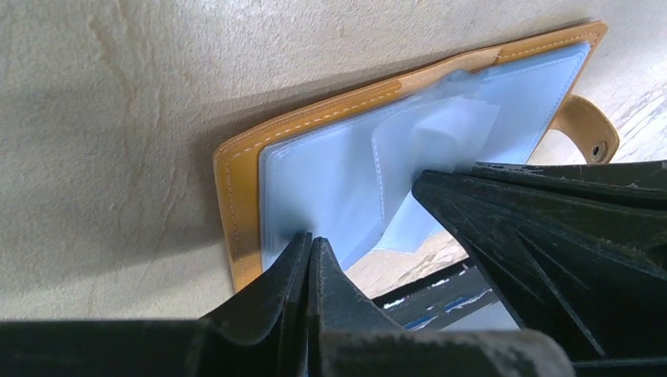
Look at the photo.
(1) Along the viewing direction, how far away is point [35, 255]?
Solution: The depth is 10.3 centimetres.
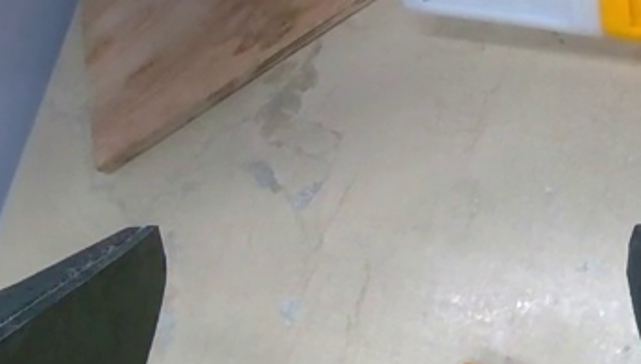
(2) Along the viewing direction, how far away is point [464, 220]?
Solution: The depth is 44.4 centimetres.
